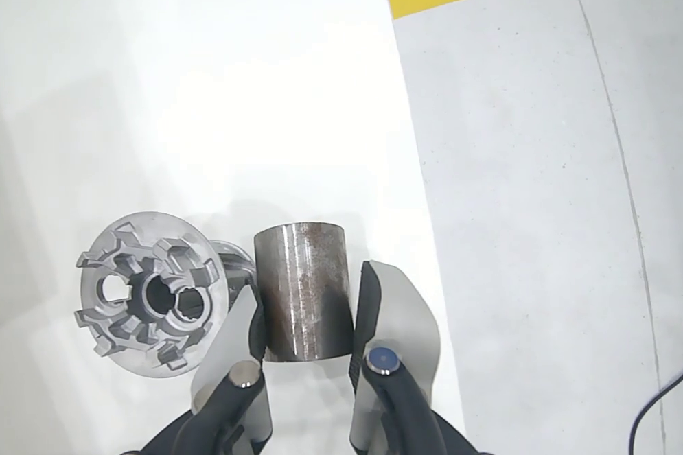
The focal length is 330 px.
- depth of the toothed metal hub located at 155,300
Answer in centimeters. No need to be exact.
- ~12 cm
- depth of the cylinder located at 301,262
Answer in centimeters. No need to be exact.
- ~11 cm
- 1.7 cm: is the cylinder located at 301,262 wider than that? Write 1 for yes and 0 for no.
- 1
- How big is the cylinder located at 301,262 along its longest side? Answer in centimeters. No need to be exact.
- ~4 cm
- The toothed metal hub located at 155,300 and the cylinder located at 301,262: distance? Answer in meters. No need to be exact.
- ~0.06 m
